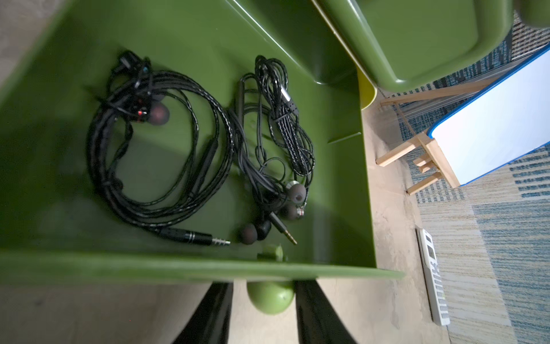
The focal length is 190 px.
> Between the spot at pixel column 111, row 188 and the spot at pixel column 481, row 54, how much farther out is the latter, in centimetres? A rough figure will do.
4
> Between the round pale green knob near column 269, row 297 and the spot at pixel column 349, row 289, how much farther out is the latter, in centimetres? A rough figure will do.
12
> Between the spot at pixel column 287, row 123 and the spot at pixel column 483, row 309, how much farther out is the latter, in centimetres? A rough figure will do.
31
